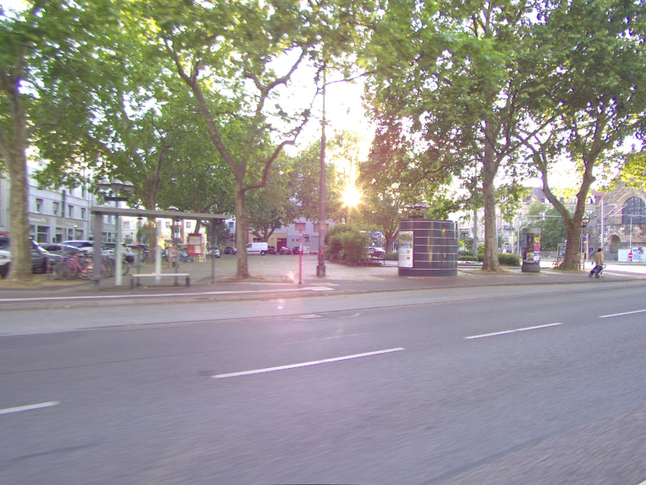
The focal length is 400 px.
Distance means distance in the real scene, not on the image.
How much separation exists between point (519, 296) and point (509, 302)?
2.21m

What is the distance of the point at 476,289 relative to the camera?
1563 cm

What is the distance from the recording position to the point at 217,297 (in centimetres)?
1207

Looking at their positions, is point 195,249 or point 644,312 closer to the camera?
point 644,312

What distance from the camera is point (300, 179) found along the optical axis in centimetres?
7332

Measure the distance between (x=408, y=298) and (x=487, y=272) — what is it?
35.8 feet

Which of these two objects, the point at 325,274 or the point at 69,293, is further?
the point at 325,274

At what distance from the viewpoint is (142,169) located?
29.6m

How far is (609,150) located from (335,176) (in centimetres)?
4151

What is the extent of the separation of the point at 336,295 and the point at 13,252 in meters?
11.1

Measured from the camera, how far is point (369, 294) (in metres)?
13.6

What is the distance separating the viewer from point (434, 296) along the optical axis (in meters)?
13.4

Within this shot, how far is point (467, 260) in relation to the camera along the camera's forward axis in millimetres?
31883

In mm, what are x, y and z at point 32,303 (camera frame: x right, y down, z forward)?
(-7121, 1432, 9624)

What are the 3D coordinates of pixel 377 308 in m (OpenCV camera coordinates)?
(1.44, 1.68, 10.54)

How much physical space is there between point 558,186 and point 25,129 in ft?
133

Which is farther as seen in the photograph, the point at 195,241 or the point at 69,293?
the point at 195,241

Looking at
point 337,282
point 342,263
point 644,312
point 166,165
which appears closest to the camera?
point 644,312

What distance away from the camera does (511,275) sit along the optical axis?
20.9 meters

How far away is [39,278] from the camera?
14.3 meters

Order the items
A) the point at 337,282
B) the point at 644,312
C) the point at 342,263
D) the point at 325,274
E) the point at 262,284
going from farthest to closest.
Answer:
the point at 342,263
the point at 325,274
the point at 337,282
the point at 262,284
the point at 644,312

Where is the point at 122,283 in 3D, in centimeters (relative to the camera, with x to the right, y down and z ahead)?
(-693, 137, 1361)

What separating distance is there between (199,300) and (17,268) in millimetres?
7180
